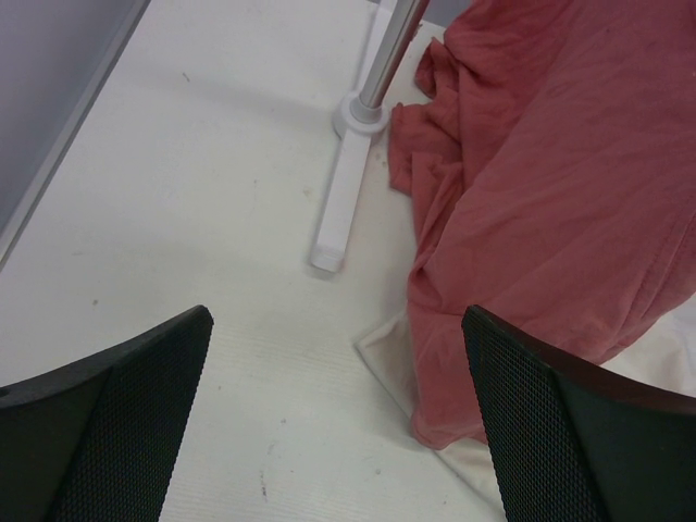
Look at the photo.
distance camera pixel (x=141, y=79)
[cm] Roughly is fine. about 45 centimetres
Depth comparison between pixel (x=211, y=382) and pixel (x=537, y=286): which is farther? pixel (x=211, y=382)
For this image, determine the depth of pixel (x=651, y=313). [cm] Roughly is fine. about 20 centimetres
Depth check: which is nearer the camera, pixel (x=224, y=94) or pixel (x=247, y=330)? pixel (x=247, y=330)
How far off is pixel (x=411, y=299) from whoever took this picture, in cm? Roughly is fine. about 37 centimetres
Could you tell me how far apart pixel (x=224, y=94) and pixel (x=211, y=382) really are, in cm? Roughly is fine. about 30 centimetres
